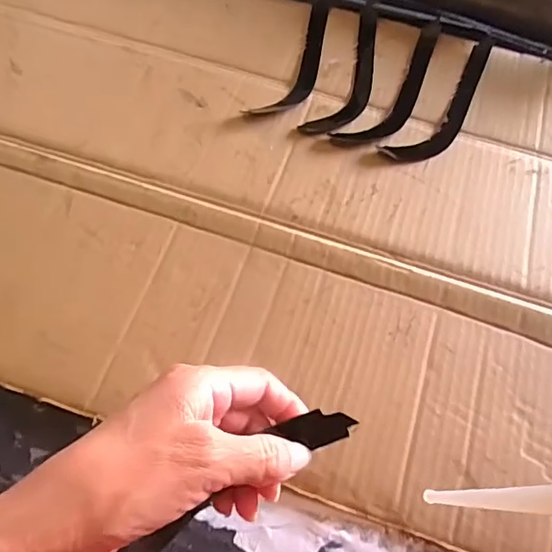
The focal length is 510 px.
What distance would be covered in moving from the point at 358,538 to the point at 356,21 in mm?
502

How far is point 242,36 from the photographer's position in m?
0.53

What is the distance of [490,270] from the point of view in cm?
40.5

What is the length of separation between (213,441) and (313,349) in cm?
18.2

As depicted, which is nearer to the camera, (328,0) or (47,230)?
(47,230)

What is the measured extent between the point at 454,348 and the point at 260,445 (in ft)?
0.71

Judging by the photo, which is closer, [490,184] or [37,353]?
[37,353]

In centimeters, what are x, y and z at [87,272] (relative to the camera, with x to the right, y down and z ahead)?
(-14.6, -0.3, 39.1)

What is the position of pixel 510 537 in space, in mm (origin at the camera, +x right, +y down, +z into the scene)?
(151, 168, 323)

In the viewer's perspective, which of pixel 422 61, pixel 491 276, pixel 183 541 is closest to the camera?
pixel 183 541

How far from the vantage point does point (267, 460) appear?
0.21 metres

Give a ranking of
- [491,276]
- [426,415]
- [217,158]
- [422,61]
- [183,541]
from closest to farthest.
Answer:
[183,541], [426,415], [491,276], [217,158], [422,61]

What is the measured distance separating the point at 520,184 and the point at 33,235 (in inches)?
16.55

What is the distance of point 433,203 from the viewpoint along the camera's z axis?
438 millimetres

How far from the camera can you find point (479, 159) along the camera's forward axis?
466mm

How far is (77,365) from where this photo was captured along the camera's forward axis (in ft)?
1.18

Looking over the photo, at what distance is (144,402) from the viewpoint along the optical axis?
0.685 ft

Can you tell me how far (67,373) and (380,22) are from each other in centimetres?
47.2

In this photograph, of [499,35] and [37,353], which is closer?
[37,353]

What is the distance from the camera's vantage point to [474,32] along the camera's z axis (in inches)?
21.42

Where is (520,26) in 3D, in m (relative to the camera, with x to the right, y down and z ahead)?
(0.265, -0.270, 0.545)

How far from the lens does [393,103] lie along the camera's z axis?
0.49 metres

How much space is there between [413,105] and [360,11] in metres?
0.15
